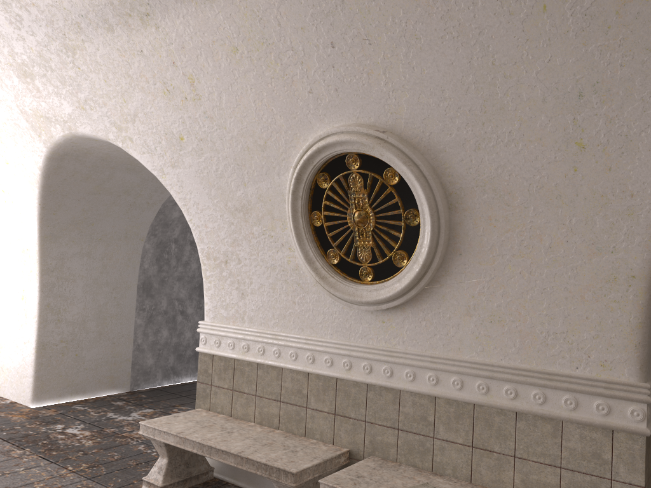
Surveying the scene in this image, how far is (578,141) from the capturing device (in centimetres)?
288

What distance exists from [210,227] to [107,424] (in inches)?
106

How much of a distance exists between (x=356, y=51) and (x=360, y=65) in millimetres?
83

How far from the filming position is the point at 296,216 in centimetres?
399

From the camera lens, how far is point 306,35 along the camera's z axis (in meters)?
3.38

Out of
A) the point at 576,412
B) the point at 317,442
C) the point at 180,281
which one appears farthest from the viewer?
the point at 180,281

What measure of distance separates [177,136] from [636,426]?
144 inches

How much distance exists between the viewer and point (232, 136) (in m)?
4.16

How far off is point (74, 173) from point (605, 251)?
5260 mm

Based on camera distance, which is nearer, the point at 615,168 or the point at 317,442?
the point at 615,168

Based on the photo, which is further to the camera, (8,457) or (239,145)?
(8,457)

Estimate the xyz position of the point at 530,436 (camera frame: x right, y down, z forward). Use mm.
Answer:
(1157, 1089, 3182)

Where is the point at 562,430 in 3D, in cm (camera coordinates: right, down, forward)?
(130, 102, 309)

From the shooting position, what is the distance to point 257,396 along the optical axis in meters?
4.38

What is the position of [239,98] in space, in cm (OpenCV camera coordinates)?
(-60, -102, 394)

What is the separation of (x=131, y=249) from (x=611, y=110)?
6044mm

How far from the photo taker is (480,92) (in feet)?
9.96

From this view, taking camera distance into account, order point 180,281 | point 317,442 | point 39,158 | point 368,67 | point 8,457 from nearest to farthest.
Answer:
point 368,67 → point 317,442 → point 8,457 → point 39,158 → point 180,281

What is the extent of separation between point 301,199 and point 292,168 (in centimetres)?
22

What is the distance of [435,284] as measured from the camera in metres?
3.54

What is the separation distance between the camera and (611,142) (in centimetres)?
279

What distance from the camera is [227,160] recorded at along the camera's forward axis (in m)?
4.30

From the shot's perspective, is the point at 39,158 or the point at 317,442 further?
the point at 39,158
